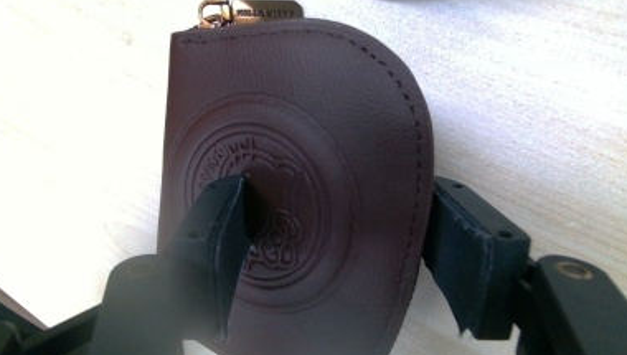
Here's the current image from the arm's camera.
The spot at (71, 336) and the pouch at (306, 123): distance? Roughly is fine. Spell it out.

Two inches

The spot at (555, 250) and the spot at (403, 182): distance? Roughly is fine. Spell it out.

Two inches

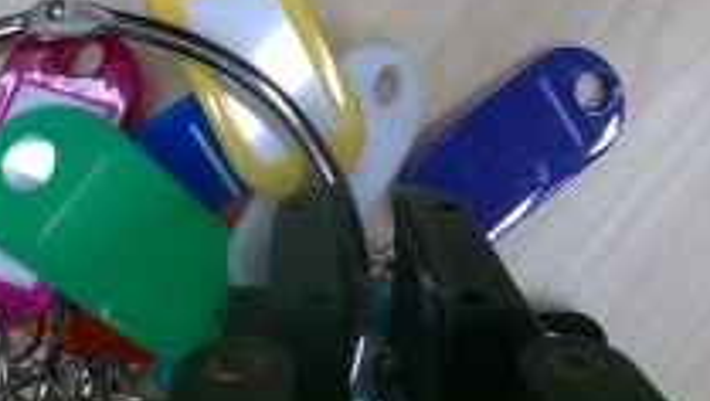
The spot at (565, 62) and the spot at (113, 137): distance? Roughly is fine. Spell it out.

Three inches

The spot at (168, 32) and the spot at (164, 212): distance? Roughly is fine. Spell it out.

One inch

